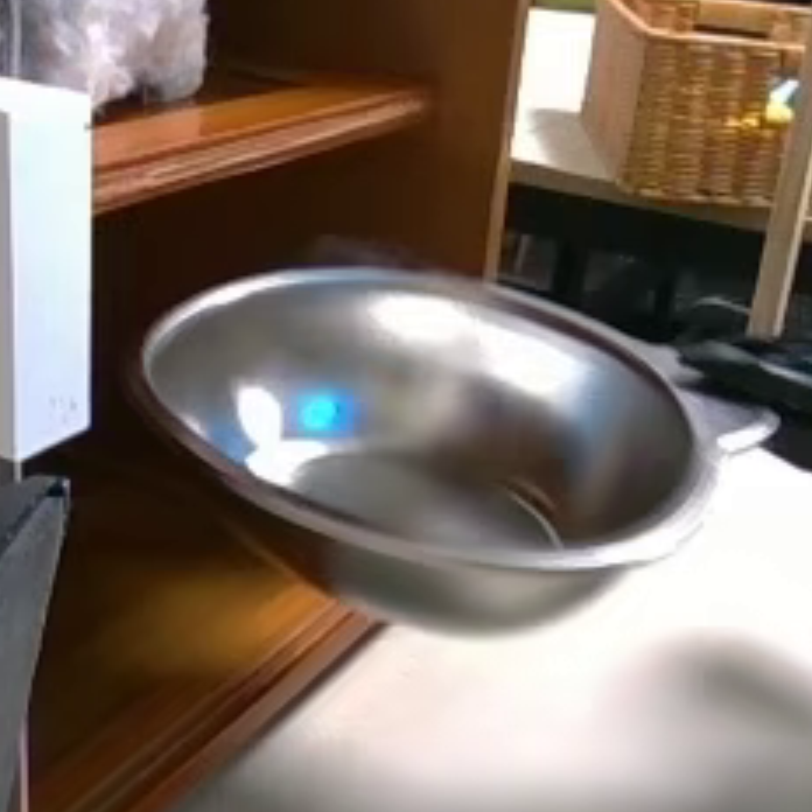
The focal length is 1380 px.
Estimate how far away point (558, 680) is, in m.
0.446
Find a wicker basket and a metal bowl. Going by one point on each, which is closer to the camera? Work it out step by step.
Wicker basket: pixel (684, 82), depth ≈ 110.5 cm
Metal bowl: pixel (463, 456), depth ≈ 35.9 cm
Compare the depths: 35.9 < 110.5
Closer to the camera: metal bowl
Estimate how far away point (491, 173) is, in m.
0.413
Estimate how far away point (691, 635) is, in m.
0.477
